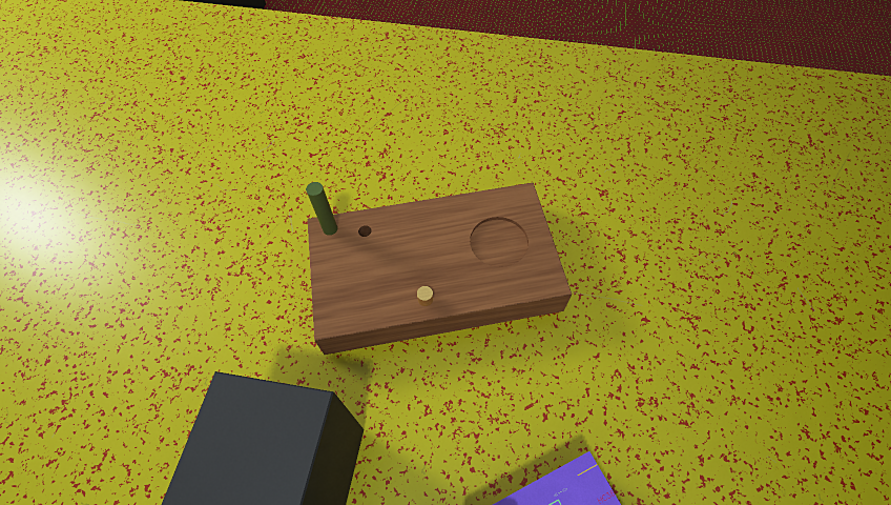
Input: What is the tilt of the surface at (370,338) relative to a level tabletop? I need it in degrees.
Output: 90 degrees
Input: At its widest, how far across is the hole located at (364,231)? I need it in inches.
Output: 0.4 inches
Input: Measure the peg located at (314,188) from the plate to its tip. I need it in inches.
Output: 1.9 inches
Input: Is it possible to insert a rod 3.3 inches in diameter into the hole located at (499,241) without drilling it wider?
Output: no
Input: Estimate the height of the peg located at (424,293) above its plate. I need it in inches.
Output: 0.4 inches
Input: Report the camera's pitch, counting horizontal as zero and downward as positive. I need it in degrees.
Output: 60 degrees
